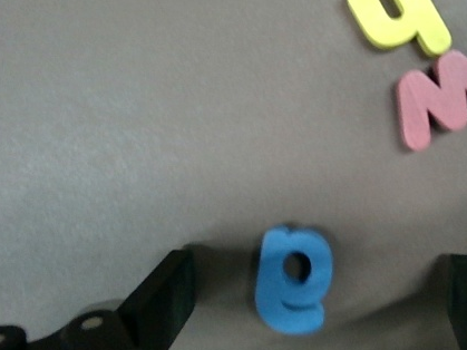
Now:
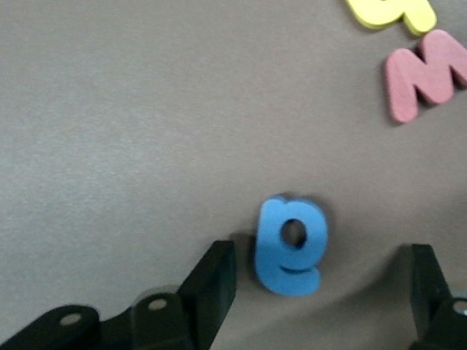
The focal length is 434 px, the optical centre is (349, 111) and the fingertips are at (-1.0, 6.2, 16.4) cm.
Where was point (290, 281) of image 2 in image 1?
[292, 318]
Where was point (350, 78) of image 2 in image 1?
[359, 101]
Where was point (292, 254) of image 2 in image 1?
[295, 290]
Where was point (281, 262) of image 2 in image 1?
[283, 298]
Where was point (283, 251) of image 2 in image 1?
[286, 286]
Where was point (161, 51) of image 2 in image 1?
[158, 71]
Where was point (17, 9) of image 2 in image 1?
[8, 24]
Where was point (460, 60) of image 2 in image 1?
out of view
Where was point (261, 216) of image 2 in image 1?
[263, 248]
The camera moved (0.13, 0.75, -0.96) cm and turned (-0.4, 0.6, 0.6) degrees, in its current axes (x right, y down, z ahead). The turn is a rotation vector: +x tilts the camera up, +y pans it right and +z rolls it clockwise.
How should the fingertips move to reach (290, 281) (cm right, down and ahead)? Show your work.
Match in image 1: (292, 318)
Lens distortion: small
Corrected for the turn = (292, 318) rotated by (0.4, -0.6, -0.6) degrees = (290, 315)
Disparity in y = 315 - 281 = 34 px
Pixels from centre = 315 - 111 = 204 px
Depth = (focal length · move down - pixels from centre · move ahead) / disparity = (434 · 0.75 - 204 · (-0.96)) / 34 = (325.5 - (-195.84)) / 34 = 521.34 / 34 = 15.3 cm
Right of the camera = (x - centre x) · depth / focal length = (290 - 349) · 15.3 / 434 = -2.1 cm
Down from the camera = (y - centre y) · depth / focal length = (281 - 111) · 15.3 / 434 = 6.0 cm
Offset = (right, down, depth) - fingertips = (-2.1, 6.0, 15.3) - (-1.0, 6.2, 16.4) = (-1.1, -0.2, -1.1) cm
Between the fingers? yes
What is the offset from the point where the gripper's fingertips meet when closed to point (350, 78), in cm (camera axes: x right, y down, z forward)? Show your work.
Match in image 1: (359, 101)
Lens distortion: small
Corrected for the turn = (359, 101) rotated by (0.4, -0.6, -0.6) degrees = (354, 98)
Disparity in y = 98 - 78 = 20 px
Pixels from centre = 98 - 111 = -13 px
Depth = (focal length · move down - pixels from centre · move ahead) / disparity = (434 · 0.75 - (-13) · (-0.96)) / 20 = (325.5 - 12.48) / 20 = 313.02 / 20 = 15.7 cm
Right of the camera = (x - centre x) · depth / focal length = (350 - 349) · 15.7 / 434 = 0.0 cm
Down from the camera = (y - centre y) · depth / focal length = (78 - 111) · 15.7 / 434 = -1.2 cm
Offset = (right, down, depth) - fingertips = (0.0, -1.2, 15.7) - (-1.0, 6.2, 16.4) = (1.0, -7.4, -0.7) cm
Between the fingers? no
